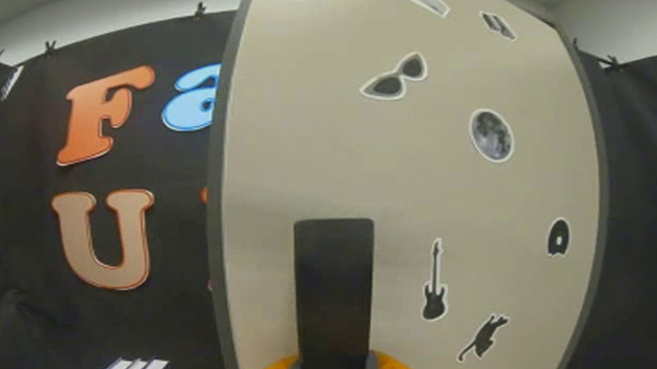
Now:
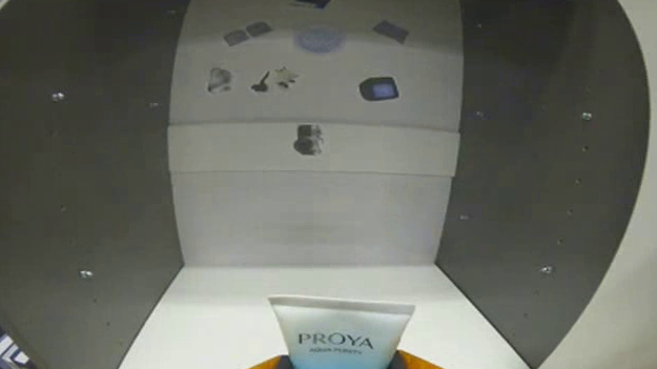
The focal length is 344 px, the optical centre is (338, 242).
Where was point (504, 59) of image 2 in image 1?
hidden
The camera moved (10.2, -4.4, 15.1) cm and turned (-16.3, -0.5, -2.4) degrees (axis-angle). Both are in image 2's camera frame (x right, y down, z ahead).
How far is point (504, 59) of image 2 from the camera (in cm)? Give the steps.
Same point in image 1: hidden, so can't triangulate
Depth ≈ 29.4 cm
